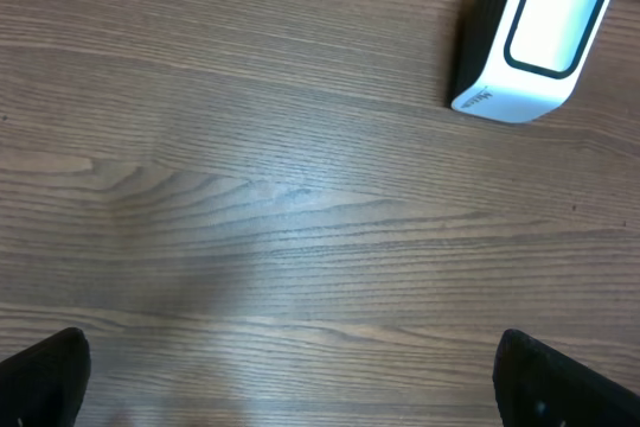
1. how much do we translate the arm in the plane normal to the approach direction to target the white scanner
A. right: 8 inches, up: 3 inches B. right: 8 inches, down: 3 inches C. left: 8 inches, up: 3 inches D. left: 8 inches, down: 3 inches
A
2. How far does the arm still need to advance before the fingertips are even with the white scanner?
A. 17 inches B. 40 inches C. 11 inches D. 26 inches
C
